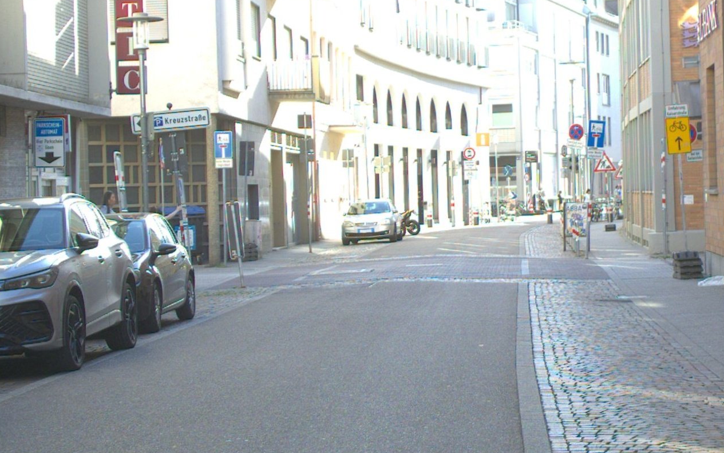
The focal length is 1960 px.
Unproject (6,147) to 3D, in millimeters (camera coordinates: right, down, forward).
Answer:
(-5235, -1152, 28940)

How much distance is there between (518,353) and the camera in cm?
1826

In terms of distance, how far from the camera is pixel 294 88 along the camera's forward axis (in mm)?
55399

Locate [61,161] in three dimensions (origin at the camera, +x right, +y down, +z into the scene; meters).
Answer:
(-4.57, -0.98, 29.88)

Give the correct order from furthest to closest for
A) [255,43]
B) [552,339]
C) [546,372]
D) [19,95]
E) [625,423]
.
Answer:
[255,43], [19,95], [552,339], [546,372], [625,423]

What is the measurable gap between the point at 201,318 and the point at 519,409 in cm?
1259

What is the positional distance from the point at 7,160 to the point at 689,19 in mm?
21137

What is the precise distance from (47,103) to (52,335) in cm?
1280

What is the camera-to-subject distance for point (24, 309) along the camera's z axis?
17.3 m

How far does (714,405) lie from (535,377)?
243 centimetres

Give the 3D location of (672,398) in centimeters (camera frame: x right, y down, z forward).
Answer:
(227, 124, 1427)

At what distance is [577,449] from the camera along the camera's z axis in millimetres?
11653

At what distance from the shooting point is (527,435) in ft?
40.4

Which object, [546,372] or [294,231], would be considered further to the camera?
[294,231]

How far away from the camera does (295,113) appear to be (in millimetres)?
57285

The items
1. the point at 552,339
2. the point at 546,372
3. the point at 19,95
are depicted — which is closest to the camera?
the point at 546,372

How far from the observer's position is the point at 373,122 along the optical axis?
235 feet

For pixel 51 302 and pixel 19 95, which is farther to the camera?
pixel 19 95

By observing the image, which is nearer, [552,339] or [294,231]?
[552,339]

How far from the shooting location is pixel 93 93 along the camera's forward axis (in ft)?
112

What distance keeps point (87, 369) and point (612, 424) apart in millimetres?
6601

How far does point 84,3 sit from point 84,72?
117 centimetres

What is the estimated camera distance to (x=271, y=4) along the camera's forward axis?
53.4 m
